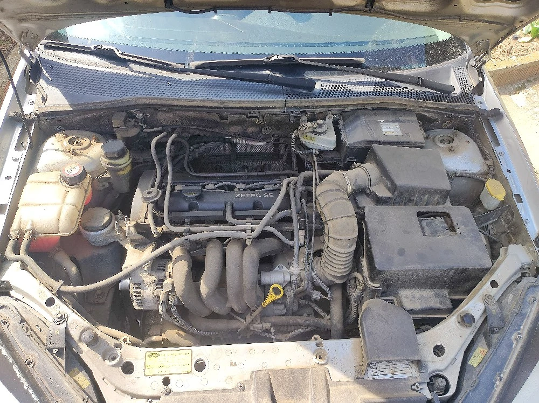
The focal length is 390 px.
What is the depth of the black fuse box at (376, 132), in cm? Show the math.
Endpoints: (340, 148), (421, 128)
Real size ≈ 25.2 cm
Size in pixels = sqrt((421 - 340)^2 + (148 - 128)^2) = 83 px
Distance = focal length * real size / size in pixels = 390 * 25.2 / 83 = 118.4 cm
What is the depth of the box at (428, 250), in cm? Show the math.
Endpoints: (366, 250), (488, 251)
Real size ≈ 32.2 cm
Size in pixels = sqrt((488 - 366)^2 + (251 - 250)^2) = 122 px
Distance = focal length * real size / size in pixels = 390 * 32.2 / 122 = 102.9 cm
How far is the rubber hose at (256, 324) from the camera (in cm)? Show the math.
Endpoints: (189, 322), (330, 324)
Real size ≈ 38.3 cm
Size in pixels = sqrt((330 - 189)^2 + (324 - 322)^2) = 141 px
Distance = focal length * real size / size in pixels = 390 * 38.3 / 141 = 105.9 cm
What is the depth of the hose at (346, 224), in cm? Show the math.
Endpoints: (365, 163), (327, 284)
Real size ≈ 34.9 cm
Size in pixels = sqrt((365 - 327)^2 + (284 - 163)^2) = 127 px
Distance = focal length * real size / size in pixels = 390 * 34.9 / 127 = 107.2 cm
